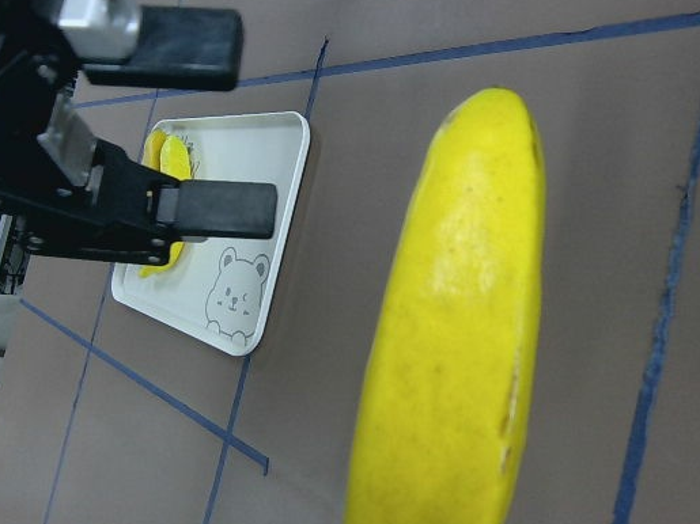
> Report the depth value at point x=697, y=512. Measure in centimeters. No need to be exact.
I'd estimate 34 centimeters.
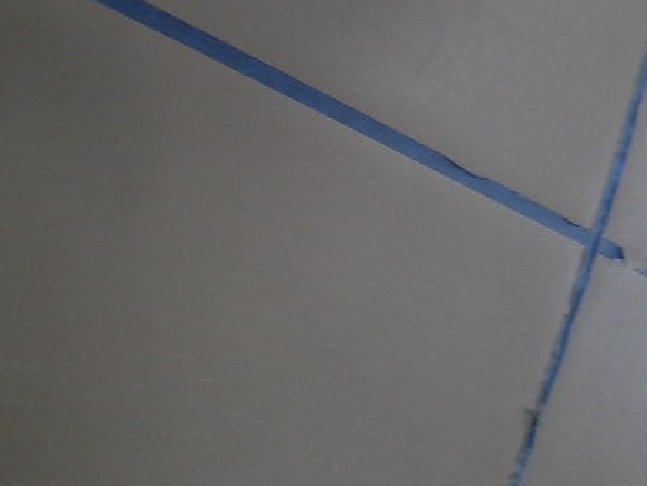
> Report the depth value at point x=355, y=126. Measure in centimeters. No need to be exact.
I'd estimate 34 centimeters.
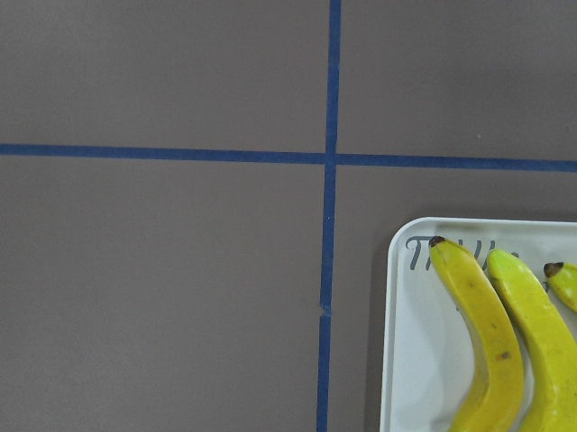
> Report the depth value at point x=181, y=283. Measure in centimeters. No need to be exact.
I'd estimate 37 centimeters.
